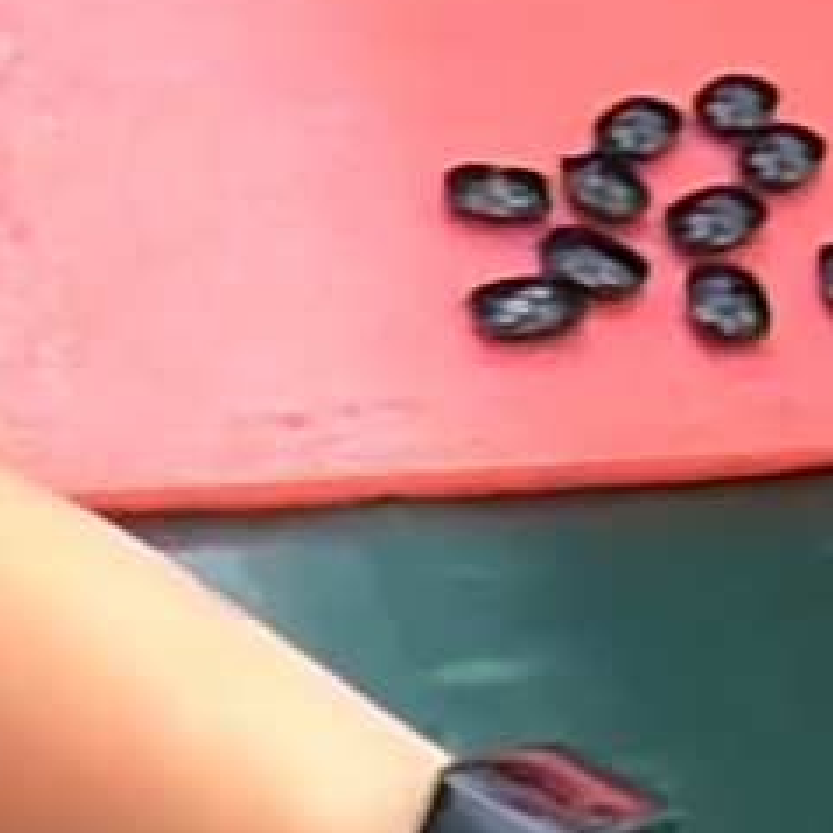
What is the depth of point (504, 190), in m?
0.503
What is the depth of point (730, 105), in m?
0.536
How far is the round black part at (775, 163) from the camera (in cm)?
53.3
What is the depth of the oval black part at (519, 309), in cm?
47.8
